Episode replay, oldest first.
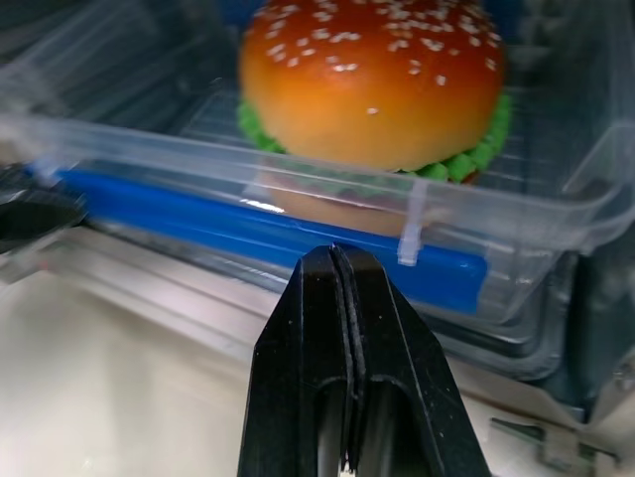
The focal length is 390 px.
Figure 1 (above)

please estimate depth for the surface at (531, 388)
128 mm

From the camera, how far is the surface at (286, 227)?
139 mm

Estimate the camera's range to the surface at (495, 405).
128 mm

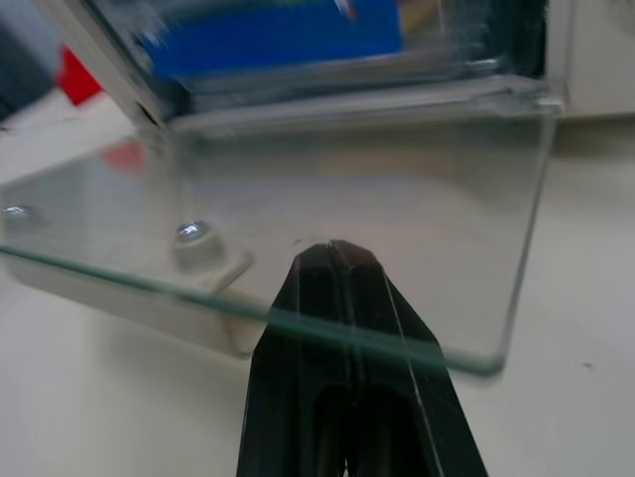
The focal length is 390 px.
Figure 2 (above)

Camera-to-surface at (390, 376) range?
61 mm

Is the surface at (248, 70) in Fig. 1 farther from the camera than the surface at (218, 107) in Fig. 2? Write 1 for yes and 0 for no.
0

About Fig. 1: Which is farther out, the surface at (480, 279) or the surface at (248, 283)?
the surface at (248, 283)

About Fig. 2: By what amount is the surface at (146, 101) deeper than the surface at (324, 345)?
206 mm

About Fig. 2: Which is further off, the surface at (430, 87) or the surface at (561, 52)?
the surface at (430, 87)

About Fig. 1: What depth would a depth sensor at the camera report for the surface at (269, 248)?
150 mm

